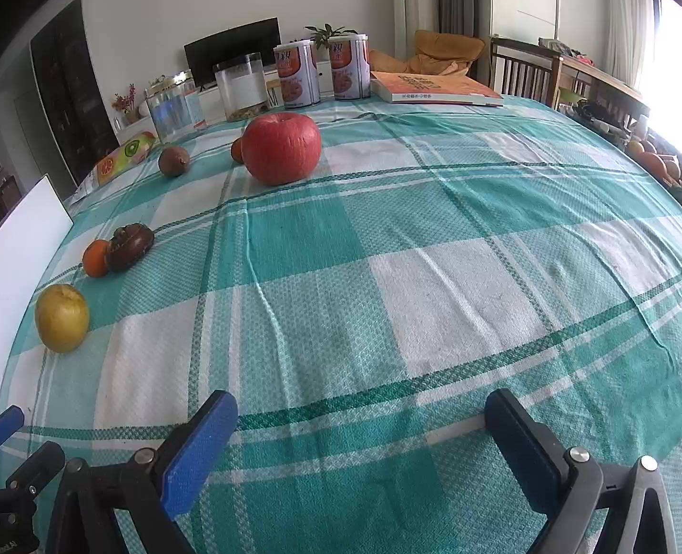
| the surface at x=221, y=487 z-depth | 0.09 meters |
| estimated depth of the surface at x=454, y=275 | 0.15 meters |
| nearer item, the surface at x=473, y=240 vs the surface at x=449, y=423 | the surface at x=449, y=423 |
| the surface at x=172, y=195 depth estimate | 0.27 meters |
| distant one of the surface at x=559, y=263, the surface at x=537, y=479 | the surface at x=559, y=263 |
